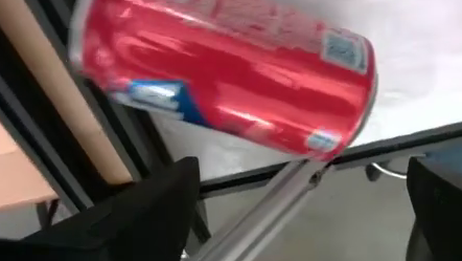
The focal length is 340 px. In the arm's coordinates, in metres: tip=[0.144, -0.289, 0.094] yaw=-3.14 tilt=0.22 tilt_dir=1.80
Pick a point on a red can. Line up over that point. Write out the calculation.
Red can: pixel (226, 57)
Spot straight below the gripper: (290, 113)
Error right in the image ≈ -0.025 m
Error up in the image ≈ 0.022 m
Image right, in the arm's axes = (cos(yaw), sin(yaw)) = (cos(-3.14), sin(-3.14)) = (-1.000, -0.002)
Image up, in the arm's axes = (-sin(yaw), cos(yaw)) = (0.002, -1.000)
Move = error right × image right + error up × image up = -0.025 × (-1.000, -0.002) + 0.022 × (0.002, -1.000) = (0.025, -0.022) m
Goal = tip + move = (0.144, -0.289) + (0.025, -0.022) = (0.169, -0.311) m
Distance to move = √(0.025² + (-0.022)²) = 0.033 m
Lined up before the move (within 0.02 m)? 0.033 ≥ 0.02, so no
